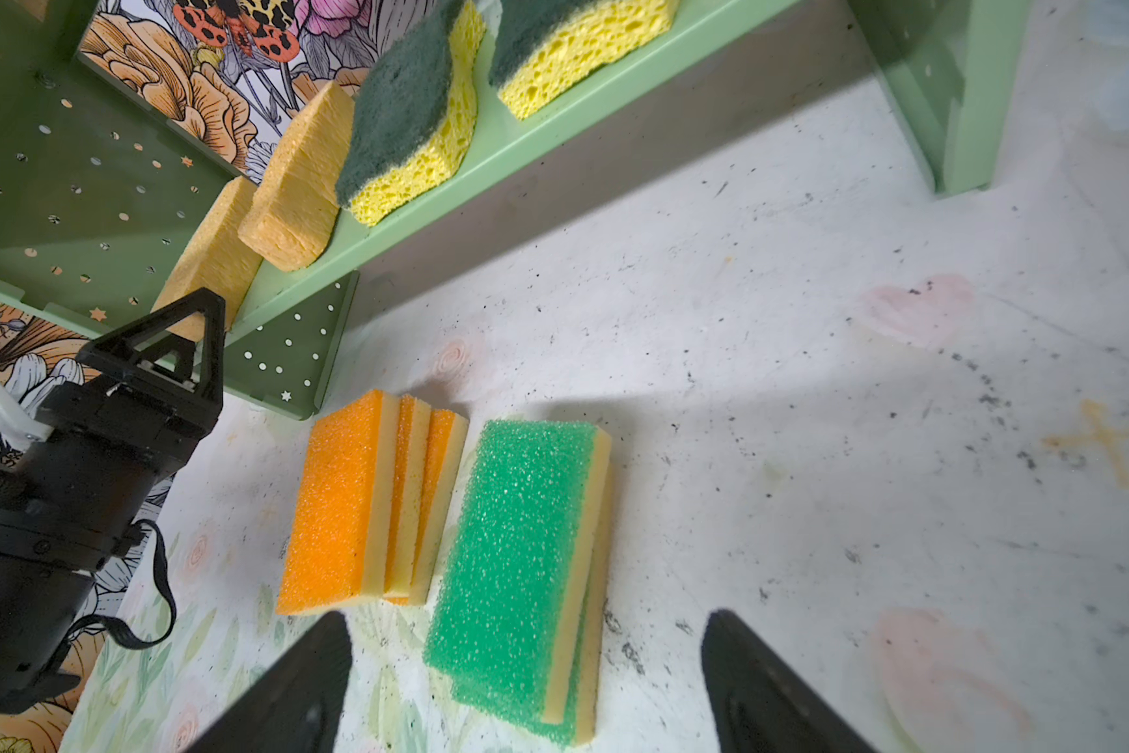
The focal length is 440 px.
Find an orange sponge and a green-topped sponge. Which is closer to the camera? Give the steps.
Orange sponge: pixel (414, 409), depth ≈ 29.4 cm
Green-topped sponge: pixel (501, 640), depth ≈ 18.6 cm
Depths: 18.6 < 29.4
Closer: green-topped sponge
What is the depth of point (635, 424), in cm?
23.7
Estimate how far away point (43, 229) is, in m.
0.32
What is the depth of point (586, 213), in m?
0.33
